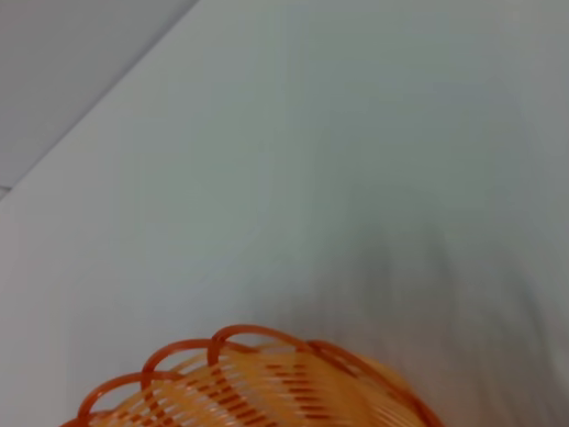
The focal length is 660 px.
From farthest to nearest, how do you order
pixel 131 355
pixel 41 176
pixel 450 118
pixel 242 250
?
pixel 41 176, pixel 131 355, pixel 242 250, pixel 450 118

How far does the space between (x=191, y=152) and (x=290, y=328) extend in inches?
4.83

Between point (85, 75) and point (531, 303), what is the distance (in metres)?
0.306

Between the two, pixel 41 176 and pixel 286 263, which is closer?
pixel 286 263

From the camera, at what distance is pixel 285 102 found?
302 mm

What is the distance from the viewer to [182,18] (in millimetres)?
379

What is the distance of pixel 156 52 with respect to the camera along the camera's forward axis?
0.397 meters

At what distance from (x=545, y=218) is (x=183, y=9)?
24.7 cm

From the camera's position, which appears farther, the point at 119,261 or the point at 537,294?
the point at 119,261

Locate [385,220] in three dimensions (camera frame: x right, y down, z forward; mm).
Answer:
(38, 2, 247)

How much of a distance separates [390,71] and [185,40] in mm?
158

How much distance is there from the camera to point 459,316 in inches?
8.53

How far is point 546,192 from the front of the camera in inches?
7.93

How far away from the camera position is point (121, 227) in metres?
0.394

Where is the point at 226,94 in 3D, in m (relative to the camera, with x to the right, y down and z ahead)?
(-0.029, -0.060, 0.337)

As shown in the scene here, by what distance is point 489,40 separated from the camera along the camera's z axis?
0.225 meters

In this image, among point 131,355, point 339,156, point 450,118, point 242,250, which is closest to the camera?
point 450,118

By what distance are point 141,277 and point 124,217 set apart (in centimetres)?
4.3

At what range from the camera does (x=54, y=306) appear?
0.440 meters

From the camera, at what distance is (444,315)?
0.725 feet

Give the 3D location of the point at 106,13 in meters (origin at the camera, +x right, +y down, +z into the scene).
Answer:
(-0.095, -0.107, 0.362)

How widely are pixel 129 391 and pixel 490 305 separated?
0.216 m
